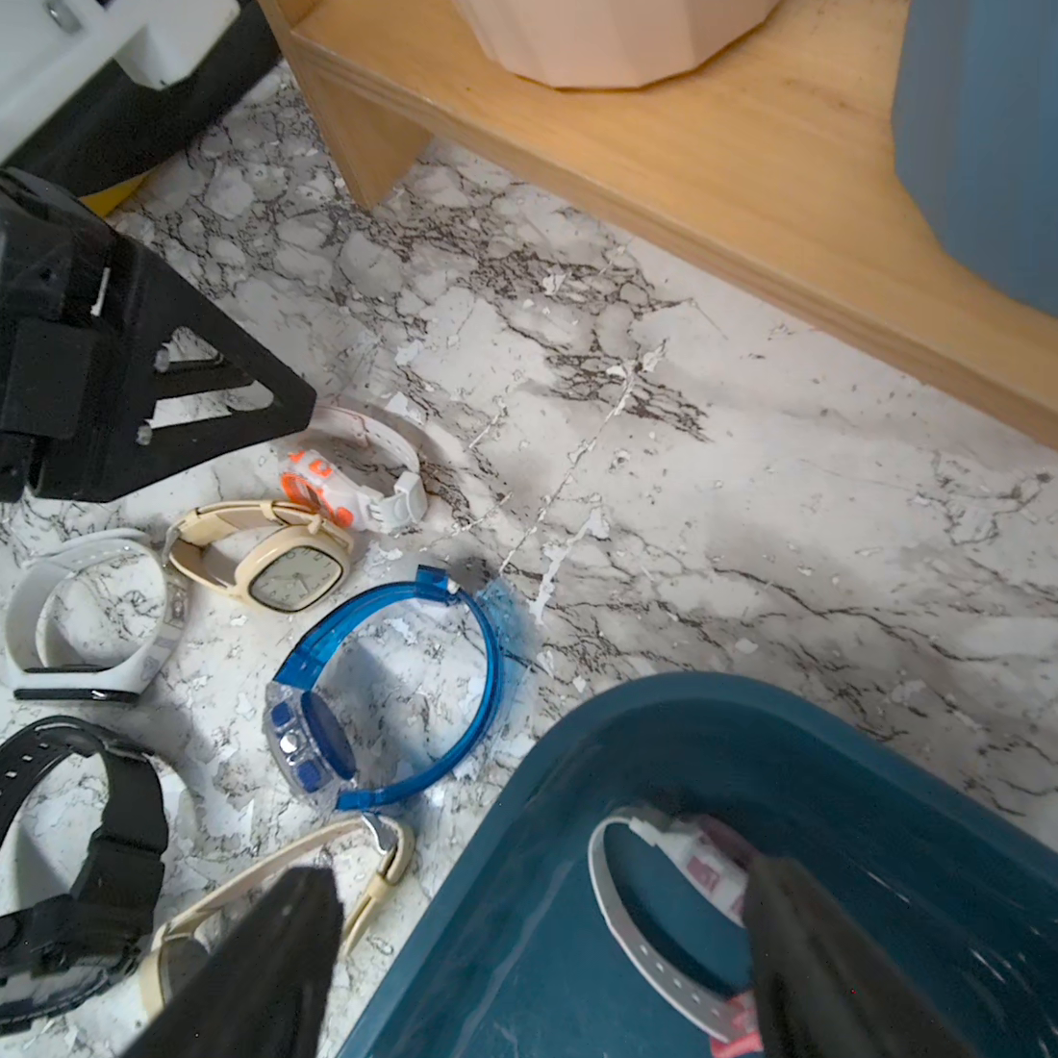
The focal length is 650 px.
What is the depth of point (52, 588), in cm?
26.1
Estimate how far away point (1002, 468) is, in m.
0.22
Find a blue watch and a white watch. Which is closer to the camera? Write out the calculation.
Blue watch: at (307, 740), depth ≈ 19.4 cm
White watch: at (50, 675), depth ≈ 23.0 cm
Depths: 19.4 < 23.0
Closer to the camera: blue watch
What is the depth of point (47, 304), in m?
0.14
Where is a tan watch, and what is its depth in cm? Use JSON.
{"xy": [294, 567], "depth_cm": 22.5}
